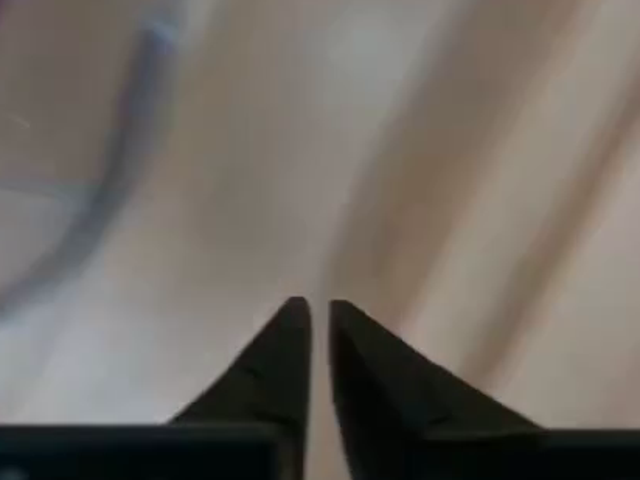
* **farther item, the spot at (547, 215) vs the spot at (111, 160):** The spot at (547, 215)
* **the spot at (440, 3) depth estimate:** 186 mm
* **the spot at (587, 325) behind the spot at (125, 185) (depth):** 46 mm
